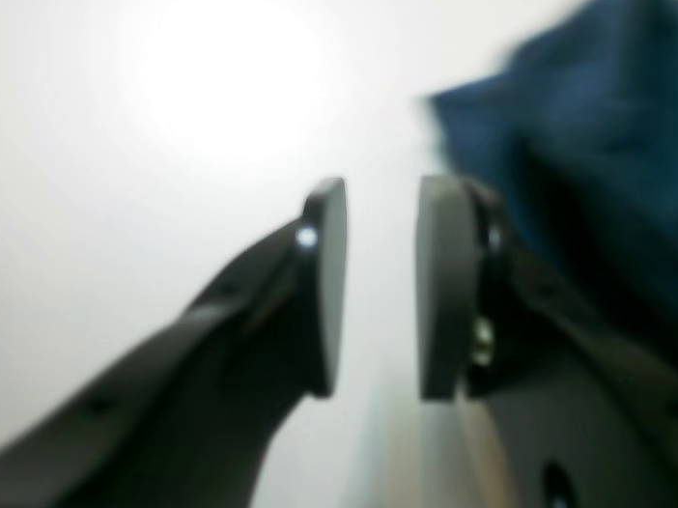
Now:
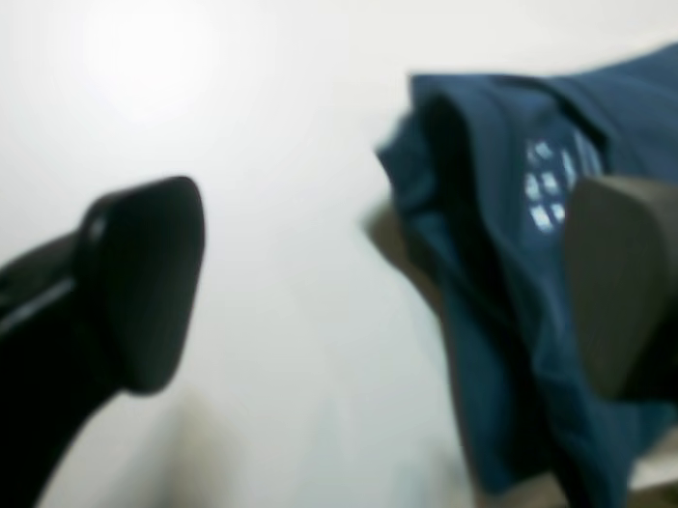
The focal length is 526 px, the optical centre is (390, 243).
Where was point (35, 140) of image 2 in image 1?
[83, 281]
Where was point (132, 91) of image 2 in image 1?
[157, 208]
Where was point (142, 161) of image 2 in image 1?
[179, 278]
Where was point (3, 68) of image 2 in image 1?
[44, 218]
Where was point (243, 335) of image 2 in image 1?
[309, 434]
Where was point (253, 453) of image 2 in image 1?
out of view
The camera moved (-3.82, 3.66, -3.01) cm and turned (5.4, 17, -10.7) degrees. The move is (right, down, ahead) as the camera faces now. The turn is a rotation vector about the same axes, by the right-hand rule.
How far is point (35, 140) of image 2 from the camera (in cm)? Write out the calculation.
In image 1: (83, 281)
Lens distortion: small
Corrected for the turn = (83, 281) rotated by (-5.4, -17, 10.7) degrees = (-190, 257)
Parallax in x = -190 - 35 = -225 px
Pixels from centre = -190 - 390 = -580 px
Depth = (focal length * move right - pixels from centre * move ahead) / parallax = (526 * (-3.82) - (-580) * (-3.01)) / (-225) = (-2009.32 - 1745.8) / (-225) = -3755.12 / (-225) = 16.7 cm
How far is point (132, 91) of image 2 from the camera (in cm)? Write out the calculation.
In image 1: (157, 208)
Lens distortion: small
Corrected for the turn = (157, 208) rotated by (-5.4, -17, 10.7) degrees = (-53, 188)
Parallax in x = -53 - 132 = -185 px
Pixels from centre = -53 - 390 = -443 px
Depth = (focal length * move right - pixels from centre * move ahead) / parallax = (526 * (-3.82) - (-443) * (-3.01)) / (-185) = (-2009.32 - 1333.43) / (-185) = -3342.75 / (-185) = 18.1 cm
